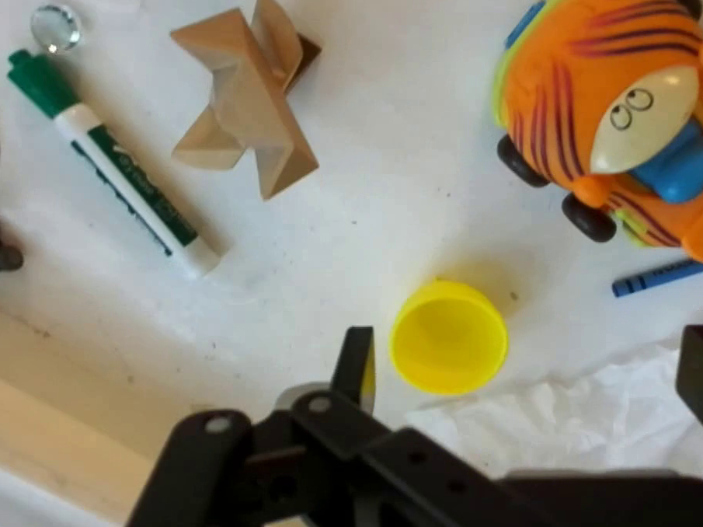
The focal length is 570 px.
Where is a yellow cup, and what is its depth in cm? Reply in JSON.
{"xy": [448, 345], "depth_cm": 30.9}
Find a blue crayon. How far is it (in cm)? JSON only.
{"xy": [645, 282], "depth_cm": 30.0}
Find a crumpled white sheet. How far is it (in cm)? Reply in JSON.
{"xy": [582, 423], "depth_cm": 33.2}
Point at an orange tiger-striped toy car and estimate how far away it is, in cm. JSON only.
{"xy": [544, 81], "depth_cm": 21.4}
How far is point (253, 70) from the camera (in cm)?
19.7
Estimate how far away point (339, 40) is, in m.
0.253
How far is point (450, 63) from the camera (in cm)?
25.8
